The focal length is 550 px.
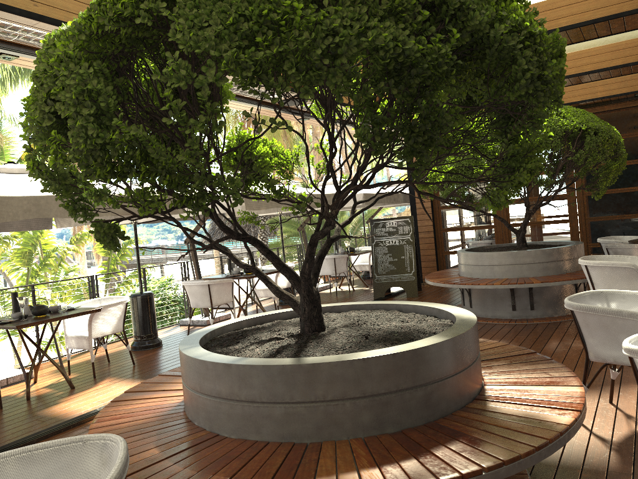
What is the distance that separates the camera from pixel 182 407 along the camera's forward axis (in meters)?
2.90

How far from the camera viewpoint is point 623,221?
933 centimetres

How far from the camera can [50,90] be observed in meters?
2.02

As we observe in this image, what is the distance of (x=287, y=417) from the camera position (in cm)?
231

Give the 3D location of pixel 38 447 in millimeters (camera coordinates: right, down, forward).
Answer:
(-943, 733, 1856)

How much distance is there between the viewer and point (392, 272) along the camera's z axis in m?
9.64

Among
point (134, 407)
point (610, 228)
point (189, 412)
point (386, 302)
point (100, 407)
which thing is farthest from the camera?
point (610, 228)

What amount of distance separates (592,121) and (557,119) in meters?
0.49

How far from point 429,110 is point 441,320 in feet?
5.56

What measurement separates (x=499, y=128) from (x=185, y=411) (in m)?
2.23

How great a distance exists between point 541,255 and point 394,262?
327cm

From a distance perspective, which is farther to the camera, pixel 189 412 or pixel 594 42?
pixel 594 42

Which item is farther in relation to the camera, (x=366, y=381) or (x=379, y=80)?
(x=366, y=381)

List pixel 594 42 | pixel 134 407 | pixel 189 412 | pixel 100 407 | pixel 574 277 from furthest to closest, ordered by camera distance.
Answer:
pixel 594 42 → pixel 574 277 → pixel 100 407 → pixel 134 407 → pixel 189 412

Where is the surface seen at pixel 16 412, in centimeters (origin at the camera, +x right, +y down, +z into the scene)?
(-268, 162, 489)

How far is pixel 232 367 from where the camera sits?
2398mm

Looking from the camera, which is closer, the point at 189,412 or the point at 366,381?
the point at 366,381

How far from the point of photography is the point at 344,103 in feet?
24.5

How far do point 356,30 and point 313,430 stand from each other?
1.57 m

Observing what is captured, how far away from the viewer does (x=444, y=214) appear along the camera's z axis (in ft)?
35.8

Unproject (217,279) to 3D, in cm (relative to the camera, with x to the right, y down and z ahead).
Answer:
(-139, 69, 757)

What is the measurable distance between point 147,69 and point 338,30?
1.25 meters

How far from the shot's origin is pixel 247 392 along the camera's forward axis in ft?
7.76
